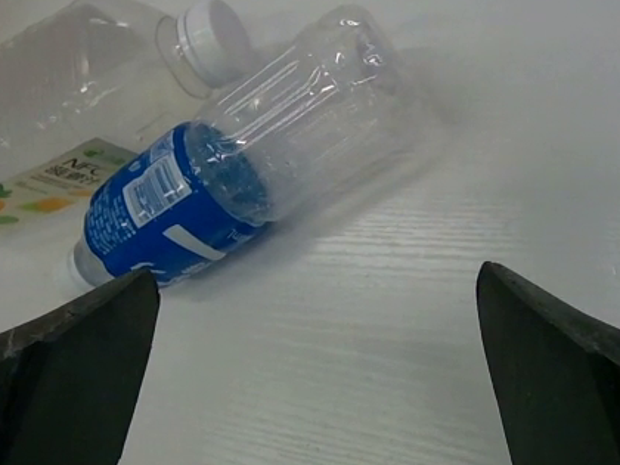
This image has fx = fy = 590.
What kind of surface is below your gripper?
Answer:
It is a smooth, whitish surface with faint streaks like wood grain.
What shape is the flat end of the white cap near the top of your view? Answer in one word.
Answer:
Round
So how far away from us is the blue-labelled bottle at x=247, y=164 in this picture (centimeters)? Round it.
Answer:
Approximately 26 cm.
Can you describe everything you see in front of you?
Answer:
Two clear plastic bottles are lying on their sides on a pale surface. One has a blue label with a barcode and lies diagonally, while the other, partly cut off at the upper left, has a white cap and a label reading 'NFC'. My two dark gripper fingers are visible at the lower left and lower right, with nothing held between them.
